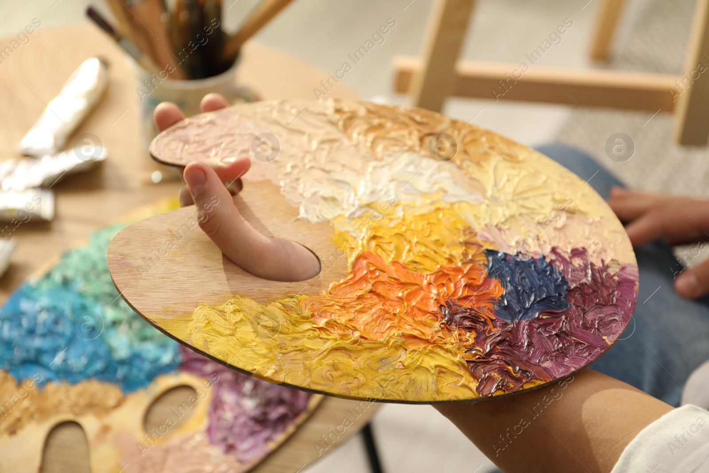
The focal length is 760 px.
[INFO] the metal paint tube located at column 67, row 109 vs the oval wooden palette located at column 388, row 256 nearer: the oval wooden palette
[INFO] the oval wooden palette located at column 388, row 256 span: 269 mm
[INFO] grip width for the metal paint tube located at column 67, row 109: 28 mm
